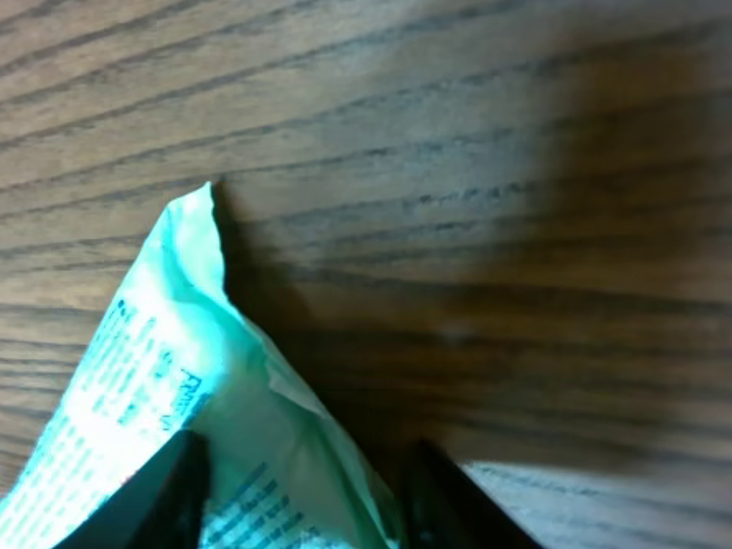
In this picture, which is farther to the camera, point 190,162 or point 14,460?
point 14,460

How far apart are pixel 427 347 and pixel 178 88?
0.064 metres

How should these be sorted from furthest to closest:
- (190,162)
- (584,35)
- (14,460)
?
(14,460)
(190,162)
(584,35)

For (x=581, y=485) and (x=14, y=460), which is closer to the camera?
(x=581, y=485)

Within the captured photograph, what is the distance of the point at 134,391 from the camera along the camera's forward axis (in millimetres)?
90

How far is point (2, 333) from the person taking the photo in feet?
0.415

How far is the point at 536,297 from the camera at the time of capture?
0.088 meters

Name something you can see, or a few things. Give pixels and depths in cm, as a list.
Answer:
- teal packet (200, 350): 8.5 cm

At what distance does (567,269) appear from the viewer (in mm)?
85

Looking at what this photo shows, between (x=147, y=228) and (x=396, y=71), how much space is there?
5.8 cm

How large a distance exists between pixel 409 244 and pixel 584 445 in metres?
0.045

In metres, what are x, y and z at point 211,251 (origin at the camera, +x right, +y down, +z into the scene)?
(-0.028, -0.004, 0.095)

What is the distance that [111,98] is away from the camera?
0.315ft

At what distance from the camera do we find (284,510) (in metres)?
0.085

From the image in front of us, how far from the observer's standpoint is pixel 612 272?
8.4cm

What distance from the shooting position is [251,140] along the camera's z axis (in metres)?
0.092

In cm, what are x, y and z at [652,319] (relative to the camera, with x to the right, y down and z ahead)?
(4.3, 0.7, 8.5)

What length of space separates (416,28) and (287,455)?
0.224ft
